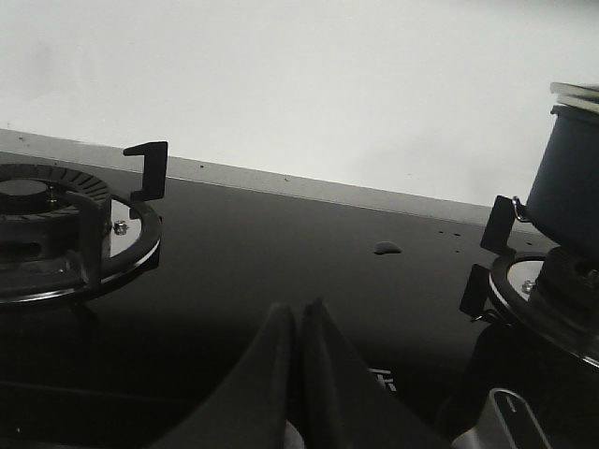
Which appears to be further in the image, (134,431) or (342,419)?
(134,431)

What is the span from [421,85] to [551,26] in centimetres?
15.7

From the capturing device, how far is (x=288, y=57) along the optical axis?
0.522 meters

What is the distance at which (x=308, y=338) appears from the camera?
0.100 meters

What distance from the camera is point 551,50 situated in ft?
1.761

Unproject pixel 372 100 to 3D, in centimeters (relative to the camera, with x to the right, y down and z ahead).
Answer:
(8.6, -12.4, 54.4)

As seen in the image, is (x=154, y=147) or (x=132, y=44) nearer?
(x=154, y=147)

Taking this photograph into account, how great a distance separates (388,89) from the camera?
1.774ft

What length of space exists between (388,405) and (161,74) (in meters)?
0.510

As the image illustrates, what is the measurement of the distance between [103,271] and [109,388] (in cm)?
9.2

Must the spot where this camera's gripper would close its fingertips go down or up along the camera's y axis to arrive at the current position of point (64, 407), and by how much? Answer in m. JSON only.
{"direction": "down", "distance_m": 0.052}

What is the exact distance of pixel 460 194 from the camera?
0.591 m

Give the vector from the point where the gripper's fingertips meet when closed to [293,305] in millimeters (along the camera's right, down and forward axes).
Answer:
(-4, 31, 180)

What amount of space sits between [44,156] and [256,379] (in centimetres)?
47.9

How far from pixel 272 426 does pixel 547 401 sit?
0.787ft

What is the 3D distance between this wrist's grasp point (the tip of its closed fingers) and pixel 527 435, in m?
0.110

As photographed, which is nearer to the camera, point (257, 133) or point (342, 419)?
point (342, 419)

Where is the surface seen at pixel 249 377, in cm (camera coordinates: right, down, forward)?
(-0.9, 2.9, 7.9)

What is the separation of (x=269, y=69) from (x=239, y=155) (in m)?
0.107

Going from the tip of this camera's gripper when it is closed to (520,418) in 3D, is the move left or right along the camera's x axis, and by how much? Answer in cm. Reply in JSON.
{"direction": "right", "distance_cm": 8.4}

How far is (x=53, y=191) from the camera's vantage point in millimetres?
317

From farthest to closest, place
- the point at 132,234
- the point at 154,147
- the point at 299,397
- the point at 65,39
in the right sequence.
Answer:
the point at 65,39 > the point at 154,147 > the point at 132,234 > the point at 299,397

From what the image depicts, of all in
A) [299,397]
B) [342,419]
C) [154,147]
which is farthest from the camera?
[154,147]

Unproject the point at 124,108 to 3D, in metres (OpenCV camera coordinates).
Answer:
(-0.201, -0.111, 0.530)

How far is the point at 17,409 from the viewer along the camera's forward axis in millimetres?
192

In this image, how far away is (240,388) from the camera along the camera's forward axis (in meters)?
0.076

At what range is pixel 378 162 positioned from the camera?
0.571 meters
